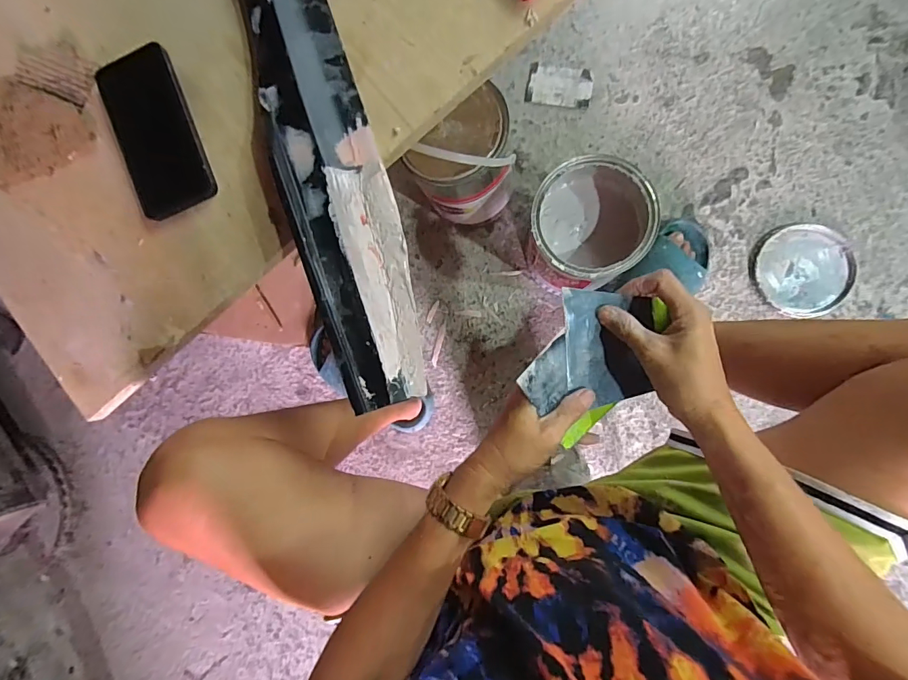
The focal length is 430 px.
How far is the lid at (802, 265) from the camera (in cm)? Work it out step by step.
Opposite edges: (748, 270), (856, 270)
Physical size parallel to the image plane ≈ 18.1 cm
Apparent size = 856 − 748 = 108 px
Depth = focal length × physical size / apparent size = 430 × 18.1 / 108 = 72.1 cm
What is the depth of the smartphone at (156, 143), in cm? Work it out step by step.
Opposite edges: (125, 54), (183, 212)
Physical size parallel to the image plane ≈ 16.8 cm
Apparent size = √((183 − 125)² + (212 − 54)²) = 168 px
Depth = focal length × physical size / apparent size = 430 × 16.8 / 168 = 43.0 cm
